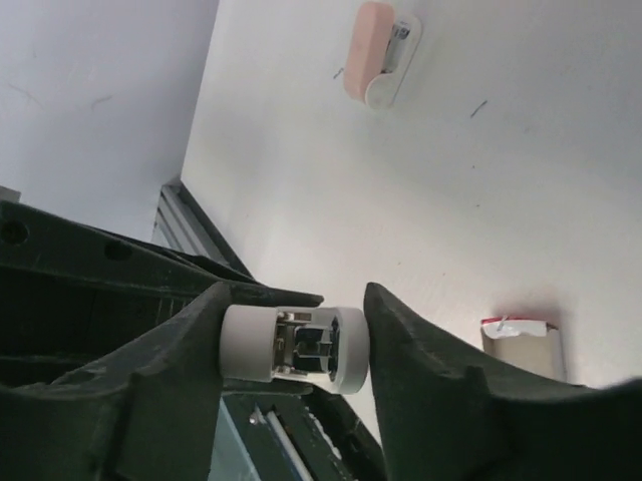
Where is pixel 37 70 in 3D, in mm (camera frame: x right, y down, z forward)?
(-377, -226, 553)

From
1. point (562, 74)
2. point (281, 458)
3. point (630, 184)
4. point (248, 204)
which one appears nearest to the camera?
point (630, 184)

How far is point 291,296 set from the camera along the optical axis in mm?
171

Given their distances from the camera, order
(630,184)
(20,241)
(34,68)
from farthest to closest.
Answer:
1. (34,68)
2. (630,184)
3. (20,241)

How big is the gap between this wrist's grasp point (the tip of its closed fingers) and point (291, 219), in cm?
26.6

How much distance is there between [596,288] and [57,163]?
2.230 ft

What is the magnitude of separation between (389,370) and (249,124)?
43.4cm

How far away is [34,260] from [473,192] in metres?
0.223

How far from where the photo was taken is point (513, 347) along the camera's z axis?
0.765 ft

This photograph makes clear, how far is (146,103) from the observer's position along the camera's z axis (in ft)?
2.118

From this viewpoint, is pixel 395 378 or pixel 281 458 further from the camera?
pixel 281 458

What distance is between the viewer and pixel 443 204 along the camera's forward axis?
274mm

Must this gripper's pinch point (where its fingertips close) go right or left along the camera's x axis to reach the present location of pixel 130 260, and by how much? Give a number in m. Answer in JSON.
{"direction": "left", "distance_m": 0.061}

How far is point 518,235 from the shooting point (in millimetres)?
236

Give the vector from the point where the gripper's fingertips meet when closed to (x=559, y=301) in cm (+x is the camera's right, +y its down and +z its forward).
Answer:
(12.6, 1.3, 6.8)

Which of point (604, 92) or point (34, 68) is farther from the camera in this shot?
point (34, 68)

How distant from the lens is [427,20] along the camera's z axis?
0.290 metres

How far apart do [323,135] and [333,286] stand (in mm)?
130

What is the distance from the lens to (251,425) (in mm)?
451

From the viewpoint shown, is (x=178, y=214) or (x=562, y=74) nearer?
(x=562, y=74)

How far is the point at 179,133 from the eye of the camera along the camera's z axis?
694 mm

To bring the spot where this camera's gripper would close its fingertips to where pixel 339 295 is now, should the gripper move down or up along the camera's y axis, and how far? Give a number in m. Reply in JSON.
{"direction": "down", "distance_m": 0.027}

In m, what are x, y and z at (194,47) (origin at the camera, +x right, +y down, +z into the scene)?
(-0.193, -0.292, 0.642)

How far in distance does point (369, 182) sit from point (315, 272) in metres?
0.096

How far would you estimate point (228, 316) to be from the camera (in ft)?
0.401

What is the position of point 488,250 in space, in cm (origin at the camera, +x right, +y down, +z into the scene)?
(9.5, 0.5, 24.9)

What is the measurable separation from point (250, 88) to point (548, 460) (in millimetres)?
500
